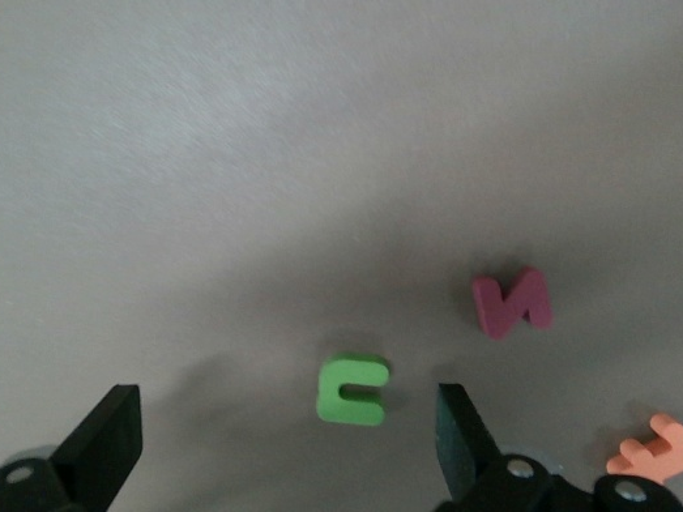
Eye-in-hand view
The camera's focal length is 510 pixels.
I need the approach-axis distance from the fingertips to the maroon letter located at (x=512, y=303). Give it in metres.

0.018 metres from the fingertips.

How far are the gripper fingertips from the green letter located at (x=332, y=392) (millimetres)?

The fingertips are 22 millimetres from the green letter located at (x=332, y=392).

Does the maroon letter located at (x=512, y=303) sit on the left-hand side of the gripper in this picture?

No

